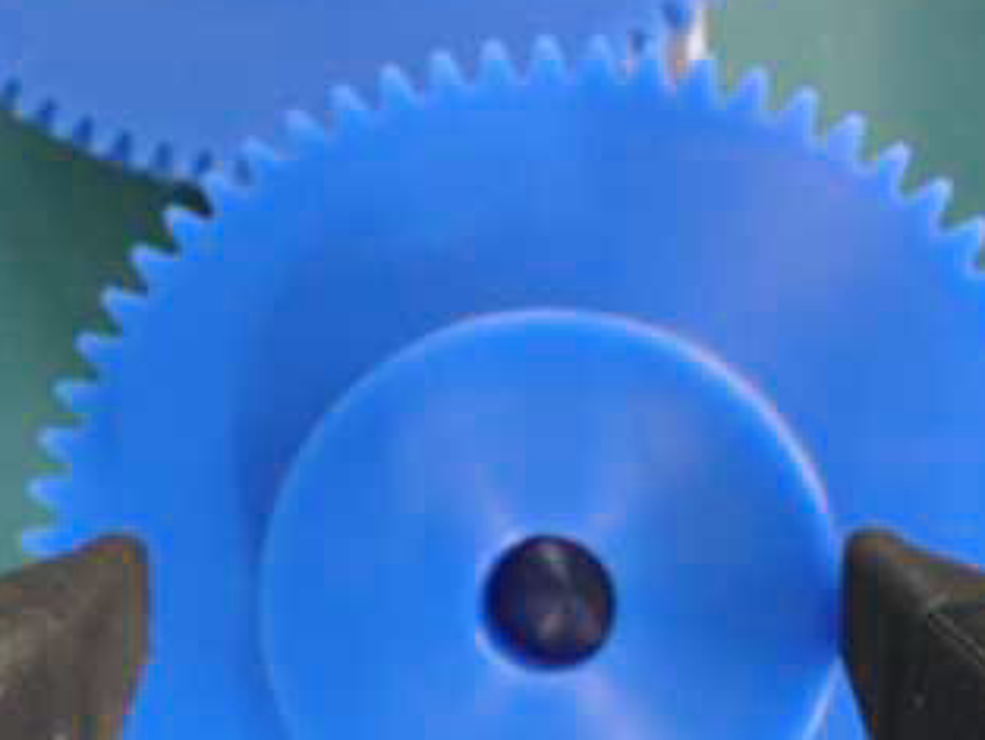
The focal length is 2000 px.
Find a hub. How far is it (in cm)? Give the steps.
Pixel: (552, 590)
Opposite edges: (549, 536), (549, 669)
Size in the image = 669 - 536 = 133 px
Real size ≈ 1.1 cm
Depth = focal length · real size / size in the image = 2000 · 1.1 / 133 = 16.5 cm
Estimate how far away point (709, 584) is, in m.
0.166
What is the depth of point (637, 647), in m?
0.167
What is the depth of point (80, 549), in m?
0.157
